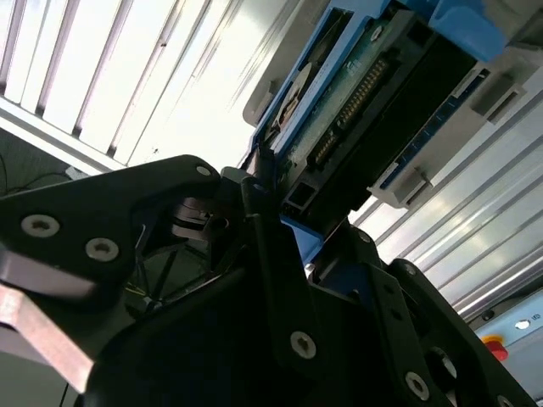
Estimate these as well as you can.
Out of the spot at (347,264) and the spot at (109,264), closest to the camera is the spot at (109,264).
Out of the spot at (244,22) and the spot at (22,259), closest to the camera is the spot at (22,259).
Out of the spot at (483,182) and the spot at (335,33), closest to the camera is the spot at (335,33).
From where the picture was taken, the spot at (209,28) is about 298 mm away.
